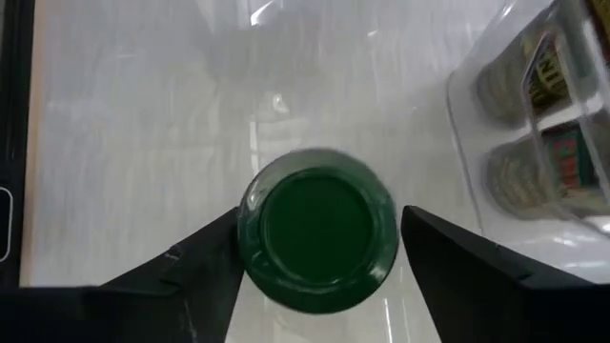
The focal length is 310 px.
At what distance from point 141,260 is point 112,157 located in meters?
0.07

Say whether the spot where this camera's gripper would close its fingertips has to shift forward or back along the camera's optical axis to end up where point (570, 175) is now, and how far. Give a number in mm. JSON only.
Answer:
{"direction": "forward", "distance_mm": 23}

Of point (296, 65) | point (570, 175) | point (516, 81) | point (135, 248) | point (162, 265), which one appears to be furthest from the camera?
point (296, 65)

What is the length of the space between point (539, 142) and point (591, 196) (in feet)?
0.10

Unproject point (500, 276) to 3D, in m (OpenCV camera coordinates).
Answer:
(0.041, 0.022, 0.065)

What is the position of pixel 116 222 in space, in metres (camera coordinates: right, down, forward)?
(-0.115, 0.031, 0.192)

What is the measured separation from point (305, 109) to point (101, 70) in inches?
5.58

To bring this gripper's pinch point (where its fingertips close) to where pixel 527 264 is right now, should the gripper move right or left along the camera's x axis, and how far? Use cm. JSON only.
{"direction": "right", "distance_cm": 3.9}

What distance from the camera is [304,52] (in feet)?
0.71

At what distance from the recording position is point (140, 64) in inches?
8.36

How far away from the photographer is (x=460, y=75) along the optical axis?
0.21m

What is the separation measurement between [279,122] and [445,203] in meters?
0.12

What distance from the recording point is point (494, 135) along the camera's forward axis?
20.5 cm

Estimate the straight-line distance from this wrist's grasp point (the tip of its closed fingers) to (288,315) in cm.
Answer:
10.1

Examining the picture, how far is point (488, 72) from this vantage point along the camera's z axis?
196mm

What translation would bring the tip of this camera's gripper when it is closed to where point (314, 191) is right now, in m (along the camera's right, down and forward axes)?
(-0.007, -0.013, -0.021)

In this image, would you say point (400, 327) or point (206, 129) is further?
point (206, 129)

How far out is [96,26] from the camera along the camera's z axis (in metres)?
0.22

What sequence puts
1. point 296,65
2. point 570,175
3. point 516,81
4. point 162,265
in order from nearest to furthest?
1. point 162,265
2. point 570,175
3. point 516,81
4. point 296,65

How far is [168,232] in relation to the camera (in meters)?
0.19

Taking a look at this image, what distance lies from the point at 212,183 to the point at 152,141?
0.05 meters

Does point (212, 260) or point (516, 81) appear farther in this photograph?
point (516, 81)

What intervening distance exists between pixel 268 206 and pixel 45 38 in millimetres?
236

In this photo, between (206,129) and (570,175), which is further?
(206,129)

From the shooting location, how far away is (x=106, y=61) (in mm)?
213

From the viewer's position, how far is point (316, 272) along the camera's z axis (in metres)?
0.09

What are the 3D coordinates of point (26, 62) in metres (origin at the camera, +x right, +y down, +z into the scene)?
(-0.189, -0.075, 0.211)
